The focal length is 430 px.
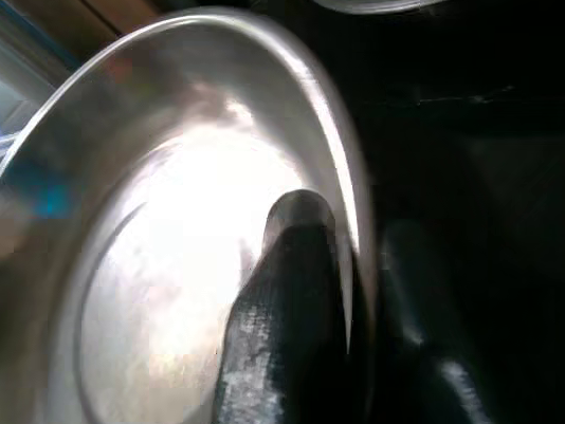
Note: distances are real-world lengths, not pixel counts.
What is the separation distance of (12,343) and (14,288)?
2.4 cm

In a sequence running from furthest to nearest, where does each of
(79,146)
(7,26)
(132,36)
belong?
(7,26) > (79,146) > (132,36)

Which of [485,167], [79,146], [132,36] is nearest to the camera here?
[485,167]

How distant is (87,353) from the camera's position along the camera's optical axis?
0.168 m

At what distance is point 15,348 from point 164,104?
0.124 metres

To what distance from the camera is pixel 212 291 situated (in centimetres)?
13.7

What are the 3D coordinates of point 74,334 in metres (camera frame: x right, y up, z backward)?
(-0.089, -0.052, -0.178)

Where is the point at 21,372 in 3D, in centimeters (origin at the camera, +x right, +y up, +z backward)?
(-11.0, -6.8, -17.6)

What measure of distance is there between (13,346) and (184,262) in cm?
9.5

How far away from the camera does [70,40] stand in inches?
9.29

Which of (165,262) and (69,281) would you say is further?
(69,281)

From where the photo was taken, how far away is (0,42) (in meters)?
0.231

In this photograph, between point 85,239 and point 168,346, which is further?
point 85,239

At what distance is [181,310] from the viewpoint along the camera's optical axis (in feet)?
0.466

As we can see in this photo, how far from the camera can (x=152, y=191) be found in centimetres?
17.8

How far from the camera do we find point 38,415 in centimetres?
16.7

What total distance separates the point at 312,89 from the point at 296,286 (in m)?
0.052

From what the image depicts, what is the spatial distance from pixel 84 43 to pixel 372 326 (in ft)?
0.804

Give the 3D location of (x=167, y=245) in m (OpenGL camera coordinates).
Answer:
(-0.044, -0.013, -0.161)

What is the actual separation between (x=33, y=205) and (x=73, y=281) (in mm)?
40

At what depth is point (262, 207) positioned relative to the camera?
0.450 ft

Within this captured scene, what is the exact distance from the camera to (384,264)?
0.071m

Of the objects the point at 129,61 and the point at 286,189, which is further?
the point at 129,61
